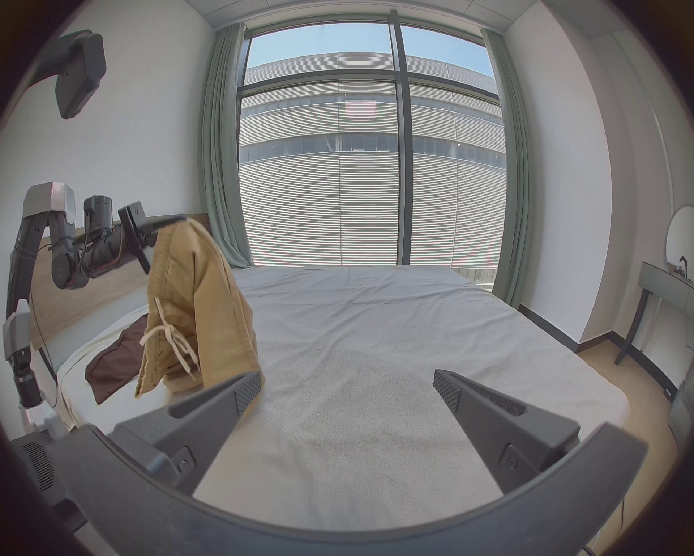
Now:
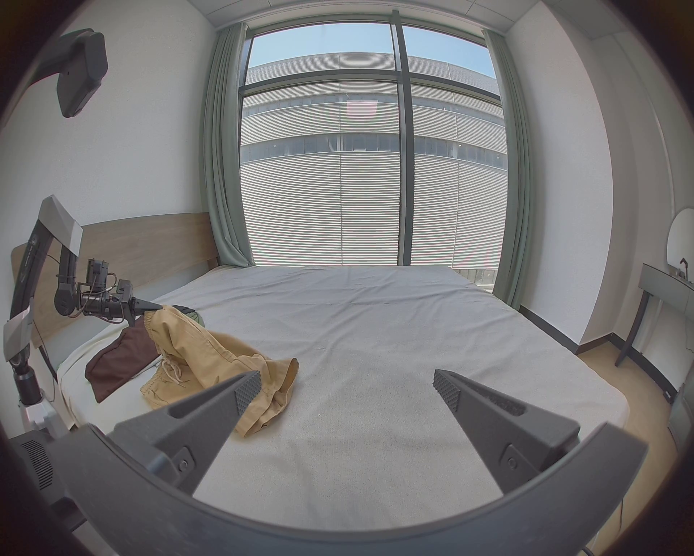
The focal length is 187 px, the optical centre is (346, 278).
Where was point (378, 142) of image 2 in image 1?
[377, 142]
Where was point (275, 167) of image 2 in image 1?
[275, 167]
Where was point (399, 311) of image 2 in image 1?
[399, 311]
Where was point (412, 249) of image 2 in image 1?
[412, 248]
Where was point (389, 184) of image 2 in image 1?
[388, 184]
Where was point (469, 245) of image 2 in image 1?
[469, 244]
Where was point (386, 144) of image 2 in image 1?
[385, 144]
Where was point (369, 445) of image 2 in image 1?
[369, 445]
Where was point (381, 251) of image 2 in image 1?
[380, 250]
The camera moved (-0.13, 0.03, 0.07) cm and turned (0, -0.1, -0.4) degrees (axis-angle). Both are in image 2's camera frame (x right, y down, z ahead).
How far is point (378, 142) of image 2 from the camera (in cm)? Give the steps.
Match in image 1: (377, 142)
Lens distortion: too large to triangulate
Depth: about 131.8 cm
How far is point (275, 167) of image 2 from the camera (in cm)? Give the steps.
Match in image 1: (275, 167)
Lens distortion: too large to triangulate
Depth: about 135.0 cm
